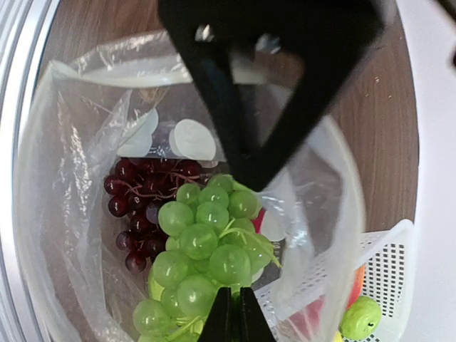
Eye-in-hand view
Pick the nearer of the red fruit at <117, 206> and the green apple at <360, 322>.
the red fruit

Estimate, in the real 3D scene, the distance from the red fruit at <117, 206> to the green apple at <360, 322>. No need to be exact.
15 inches

